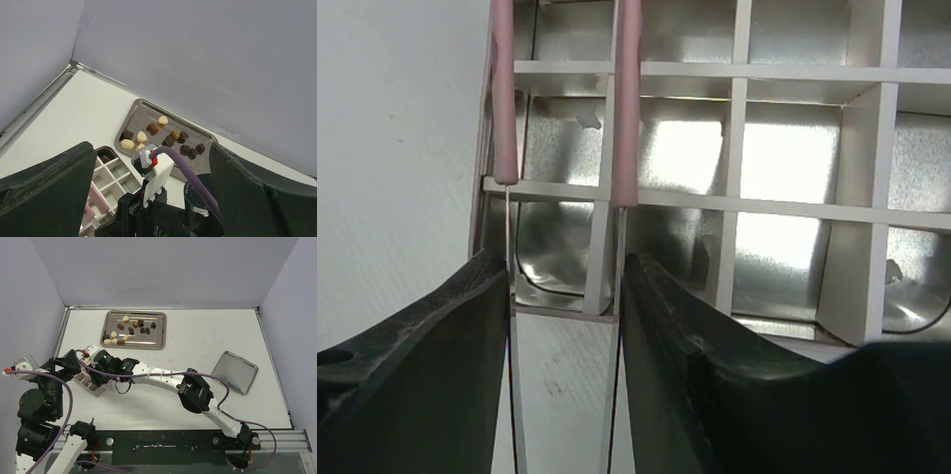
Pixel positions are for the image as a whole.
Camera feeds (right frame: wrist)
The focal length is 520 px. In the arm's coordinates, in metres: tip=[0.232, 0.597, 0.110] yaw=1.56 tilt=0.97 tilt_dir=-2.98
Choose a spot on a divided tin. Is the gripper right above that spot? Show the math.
Divided tin: at (877, 12)
Spot straight below the gripper: (590, 254)
Offset right in the image ≈ 0.098 m
Offset up in the image ≈ 0.082 m
Image right, in the arm's axes = (cos(yaw), sin(yaw)) = (cos(1.56), sin(1.56)) = (0.011, 1.000)
Image up, in the arm's axes = (-sin(yaw), cos(yaw)) = (-1.000, 0.011)
Move = offset right · image right + offset up · image up = 0.098 · (0.011, 1.000) + 0.082 · (-1.000, 0.011) = (-0.081, 0.099) m
New position = tip + move = (0.232, 0.597) + (-0.081, 0.099) = (0.151, 0.696) m
Distance to move = √((-0.081)² + 0.099²) = 0.128 m
Lined up (within 0.02 m)? 0.128 ≥ 0.02, so no
